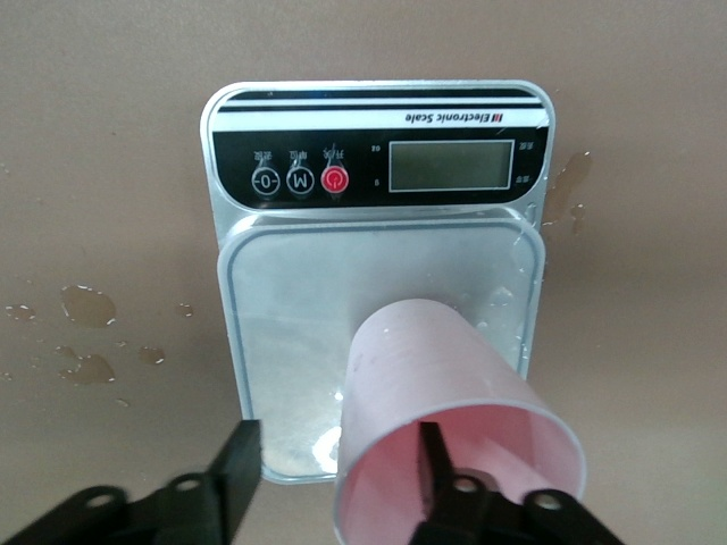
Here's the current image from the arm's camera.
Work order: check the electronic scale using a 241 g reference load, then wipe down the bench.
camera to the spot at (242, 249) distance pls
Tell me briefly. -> The spot at (242, 249) lies at roughly 0.18m from the camera.
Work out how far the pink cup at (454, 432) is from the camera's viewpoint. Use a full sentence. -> The pink cup at (454, 432) appears at a camera distance of 0.19m.
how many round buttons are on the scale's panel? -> There are three round buttons.
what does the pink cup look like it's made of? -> It looks like plastic.
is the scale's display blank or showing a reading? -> blank, no reading
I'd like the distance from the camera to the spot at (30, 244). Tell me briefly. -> The depth at the spot at (30, 244) is 0.21m.
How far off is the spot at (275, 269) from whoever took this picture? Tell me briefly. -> From the lens, the spot at (275, 269) is about 0.19m away.
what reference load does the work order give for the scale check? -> The work order gives a 241 g reference load.
